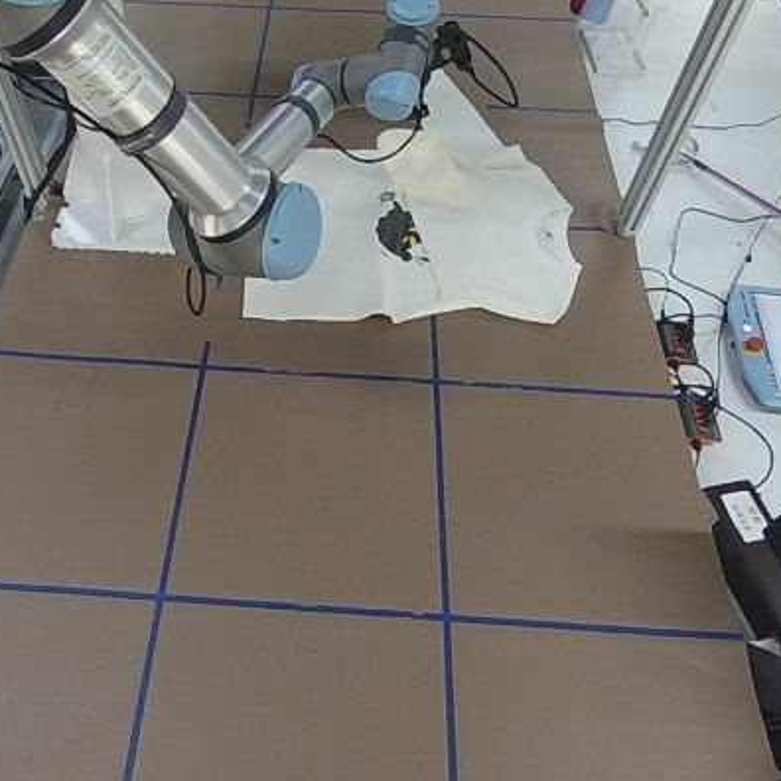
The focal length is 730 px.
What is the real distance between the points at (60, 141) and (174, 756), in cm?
106.6
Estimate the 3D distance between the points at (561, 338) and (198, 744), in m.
0.886
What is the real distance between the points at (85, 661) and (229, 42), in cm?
153.3
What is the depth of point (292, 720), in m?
0.930
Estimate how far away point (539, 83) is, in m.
1.749
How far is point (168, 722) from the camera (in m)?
0.929
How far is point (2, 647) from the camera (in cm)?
98.0
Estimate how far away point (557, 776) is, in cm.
89.2
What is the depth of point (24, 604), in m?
1.012
